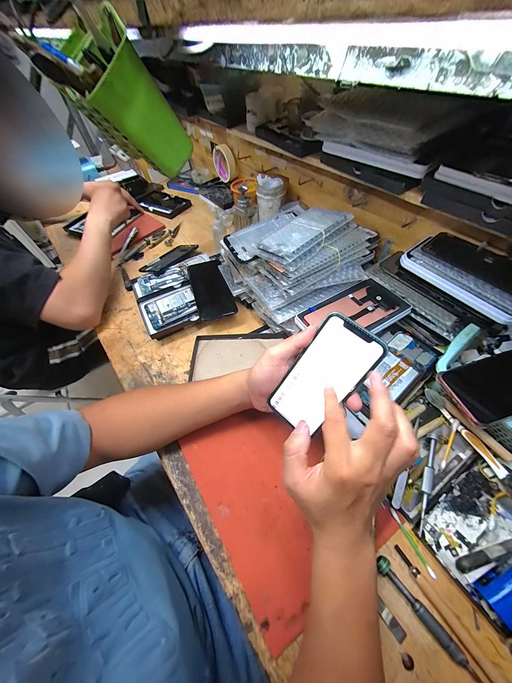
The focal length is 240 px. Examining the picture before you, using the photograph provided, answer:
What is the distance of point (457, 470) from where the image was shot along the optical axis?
0.32m

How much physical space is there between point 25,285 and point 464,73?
1.836 feet

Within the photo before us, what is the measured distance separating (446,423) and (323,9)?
44.6cm

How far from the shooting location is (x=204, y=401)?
1.075ft

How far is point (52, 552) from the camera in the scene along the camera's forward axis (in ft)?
0.81

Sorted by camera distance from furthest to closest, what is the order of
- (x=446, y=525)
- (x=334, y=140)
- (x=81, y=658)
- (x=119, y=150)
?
(x=119, y=150) > (x=334, y=140) > (x=446, y=525) > (x=81, y=658)

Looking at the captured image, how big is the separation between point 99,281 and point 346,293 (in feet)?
1.58

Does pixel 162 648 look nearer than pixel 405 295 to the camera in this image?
Yes

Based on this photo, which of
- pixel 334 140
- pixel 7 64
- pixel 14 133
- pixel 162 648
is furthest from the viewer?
pixel 14 133

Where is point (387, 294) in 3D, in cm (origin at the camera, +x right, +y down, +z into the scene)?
(23.4, -8.4, 42.0)

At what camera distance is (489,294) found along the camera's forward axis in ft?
1.05

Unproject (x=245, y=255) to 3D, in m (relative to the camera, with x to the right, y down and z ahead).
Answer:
(-0.018, -0.151, 0.417)

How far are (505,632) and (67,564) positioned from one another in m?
0.46

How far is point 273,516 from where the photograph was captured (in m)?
0.30

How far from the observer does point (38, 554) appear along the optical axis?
234mm

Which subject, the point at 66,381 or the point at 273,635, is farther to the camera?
the point at 66,381

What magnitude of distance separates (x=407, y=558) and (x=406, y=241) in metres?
0.49

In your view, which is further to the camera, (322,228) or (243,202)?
(243,202)

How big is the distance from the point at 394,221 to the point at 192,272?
419 mm

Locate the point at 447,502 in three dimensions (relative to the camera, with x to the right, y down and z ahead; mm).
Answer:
(245, 206, 303)

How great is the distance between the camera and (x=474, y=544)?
0.913 feet

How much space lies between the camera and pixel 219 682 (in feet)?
1.02

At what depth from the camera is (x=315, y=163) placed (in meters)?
0.45
